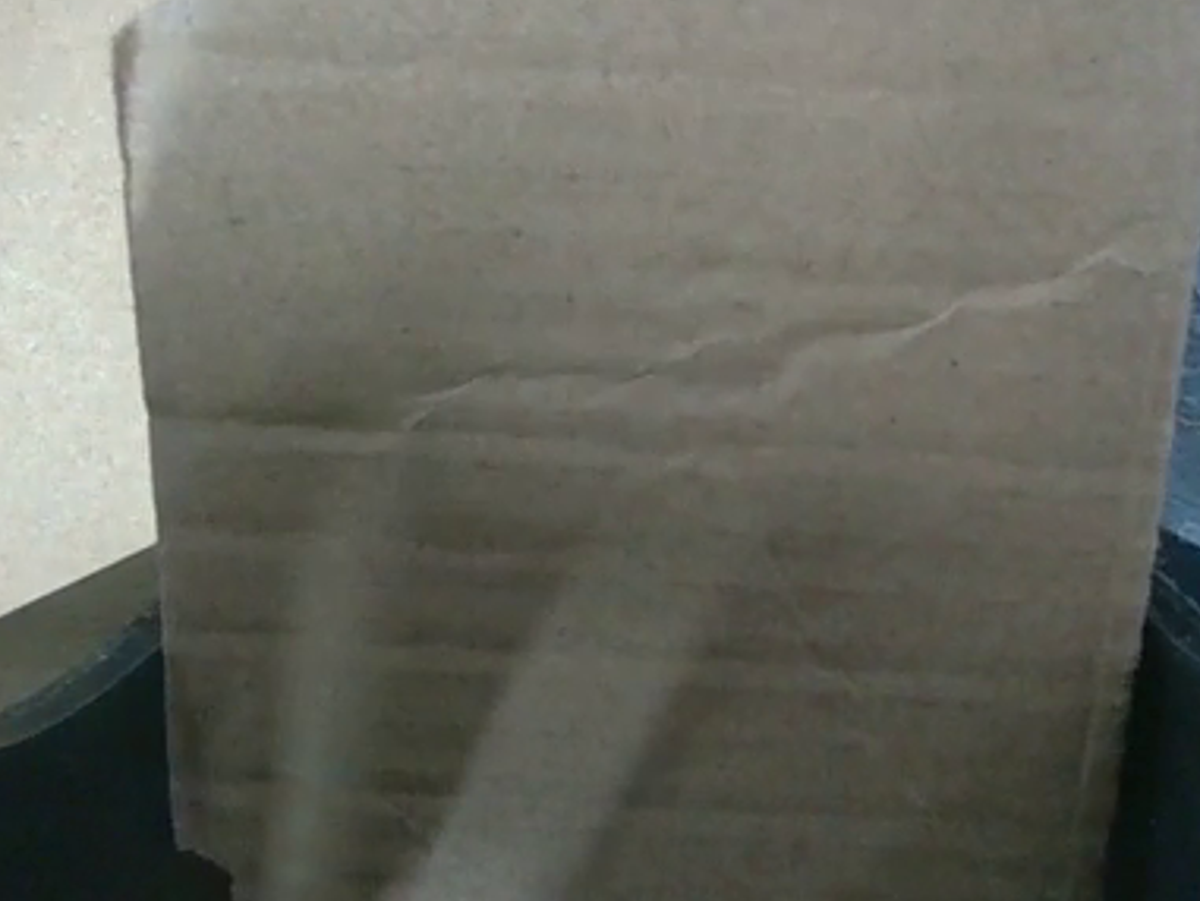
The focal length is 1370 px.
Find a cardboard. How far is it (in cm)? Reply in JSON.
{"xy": [678, 67], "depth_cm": 7.5}
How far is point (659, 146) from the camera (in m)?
0.076
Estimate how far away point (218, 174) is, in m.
0.077
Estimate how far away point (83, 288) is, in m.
0.158
